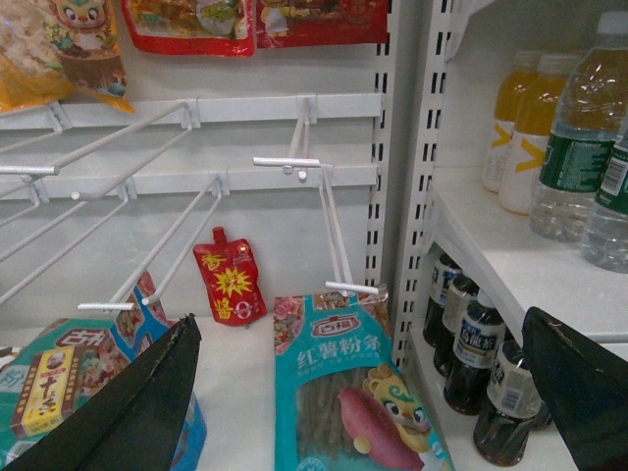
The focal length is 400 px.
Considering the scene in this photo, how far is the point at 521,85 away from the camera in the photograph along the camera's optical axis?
18.54 inches

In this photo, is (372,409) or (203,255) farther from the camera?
(203,255)

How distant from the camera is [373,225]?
65.6 cm

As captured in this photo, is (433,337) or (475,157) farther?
(433,337)

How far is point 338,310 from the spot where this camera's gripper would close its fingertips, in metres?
0.562

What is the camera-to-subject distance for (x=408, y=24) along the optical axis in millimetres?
517

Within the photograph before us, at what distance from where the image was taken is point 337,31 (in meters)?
0.443

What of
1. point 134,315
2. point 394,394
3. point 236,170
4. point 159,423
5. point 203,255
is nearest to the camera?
point 159,423

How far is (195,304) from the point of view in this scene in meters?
0.694

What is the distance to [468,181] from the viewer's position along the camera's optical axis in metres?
0.605

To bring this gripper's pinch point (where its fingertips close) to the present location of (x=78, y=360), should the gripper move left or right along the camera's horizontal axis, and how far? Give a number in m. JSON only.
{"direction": "left", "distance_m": 0.218}

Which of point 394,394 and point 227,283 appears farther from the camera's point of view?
point 227,283

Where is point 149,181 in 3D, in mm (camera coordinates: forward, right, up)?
(547, -242, 91)

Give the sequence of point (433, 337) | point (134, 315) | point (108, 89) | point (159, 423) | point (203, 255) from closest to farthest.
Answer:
1. point (159, 423)
2. point (134, 315)
3. point (108, 89)
4. point (203, 255)
5. point (433, 337)

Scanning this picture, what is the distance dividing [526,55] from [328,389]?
48.1 centimetres

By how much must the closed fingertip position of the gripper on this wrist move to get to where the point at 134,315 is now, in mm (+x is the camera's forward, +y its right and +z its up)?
(307, -204, -49)

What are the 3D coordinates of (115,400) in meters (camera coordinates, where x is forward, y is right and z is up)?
(0.071, -0.038, -0.028)

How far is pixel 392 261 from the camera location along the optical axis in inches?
28.21

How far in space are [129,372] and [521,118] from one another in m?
0.496

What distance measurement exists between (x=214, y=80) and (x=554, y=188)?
423mm

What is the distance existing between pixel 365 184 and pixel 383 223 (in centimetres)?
10.0

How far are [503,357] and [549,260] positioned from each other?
5.03 inches

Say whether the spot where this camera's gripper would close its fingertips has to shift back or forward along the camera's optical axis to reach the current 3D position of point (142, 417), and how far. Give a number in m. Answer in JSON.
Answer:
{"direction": "back", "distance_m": 0.027}

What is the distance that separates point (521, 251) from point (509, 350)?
12.1 cm

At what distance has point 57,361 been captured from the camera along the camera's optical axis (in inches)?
13.25

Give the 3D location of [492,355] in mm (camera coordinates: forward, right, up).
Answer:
(515, 221, -144)

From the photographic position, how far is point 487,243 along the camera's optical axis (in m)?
0.439
